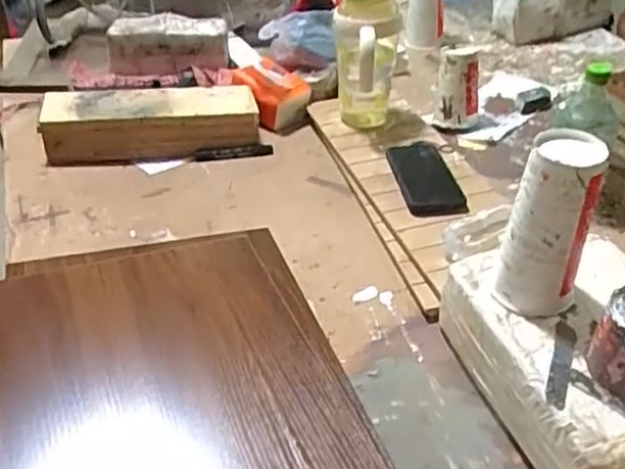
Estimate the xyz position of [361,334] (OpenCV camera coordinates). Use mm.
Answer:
(57, 119, 797)

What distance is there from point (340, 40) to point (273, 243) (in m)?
0.401

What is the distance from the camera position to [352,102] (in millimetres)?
1160

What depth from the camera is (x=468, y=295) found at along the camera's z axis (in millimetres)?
706

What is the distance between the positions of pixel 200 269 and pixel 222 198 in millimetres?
250

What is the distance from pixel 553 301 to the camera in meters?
0.664

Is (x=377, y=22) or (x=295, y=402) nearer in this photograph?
(x=295, y=402)

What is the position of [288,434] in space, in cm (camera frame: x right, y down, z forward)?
(-2.2, 17.9, 59.7)

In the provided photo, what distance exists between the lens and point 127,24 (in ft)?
4.293

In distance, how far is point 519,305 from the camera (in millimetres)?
678

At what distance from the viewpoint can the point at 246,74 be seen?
1256 millimetres

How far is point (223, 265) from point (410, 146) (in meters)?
0.435

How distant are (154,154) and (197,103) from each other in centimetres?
11.7

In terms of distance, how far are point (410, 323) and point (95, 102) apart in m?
0.648

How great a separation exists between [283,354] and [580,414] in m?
0.282

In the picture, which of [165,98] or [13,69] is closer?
[165,98]

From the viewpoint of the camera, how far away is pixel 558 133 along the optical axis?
2.006 feet

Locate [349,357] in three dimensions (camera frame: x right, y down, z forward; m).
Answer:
(0.042, 0.141, 0.771)

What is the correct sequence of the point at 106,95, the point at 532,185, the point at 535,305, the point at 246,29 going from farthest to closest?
the point at 246,29, the point at 106,95, the point at 535,305, the point at 532,185

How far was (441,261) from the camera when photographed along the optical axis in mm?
838

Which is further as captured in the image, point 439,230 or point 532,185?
point 439,230

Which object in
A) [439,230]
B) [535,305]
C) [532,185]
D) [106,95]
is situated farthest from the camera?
[106,95]

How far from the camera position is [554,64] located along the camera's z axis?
53.54 inches
